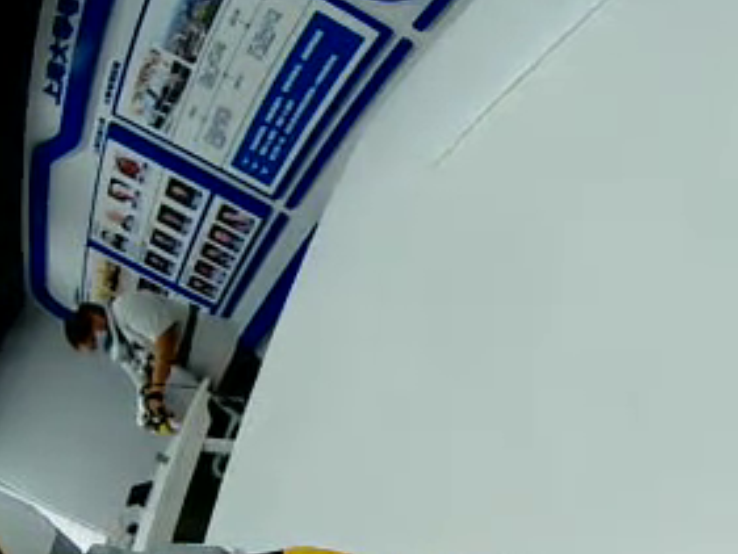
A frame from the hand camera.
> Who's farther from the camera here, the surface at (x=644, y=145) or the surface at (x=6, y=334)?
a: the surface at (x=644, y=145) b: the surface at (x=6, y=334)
b
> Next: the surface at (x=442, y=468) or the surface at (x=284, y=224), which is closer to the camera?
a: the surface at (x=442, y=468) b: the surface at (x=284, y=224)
a
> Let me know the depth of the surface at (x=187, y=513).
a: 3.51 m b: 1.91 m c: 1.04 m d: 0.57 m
b
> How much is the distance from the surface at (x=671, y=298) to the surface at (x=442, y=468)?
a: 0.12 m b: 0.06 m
a
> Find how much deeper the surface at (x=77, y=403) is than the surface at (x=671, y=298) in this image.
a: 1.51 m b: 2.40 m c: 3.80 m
c
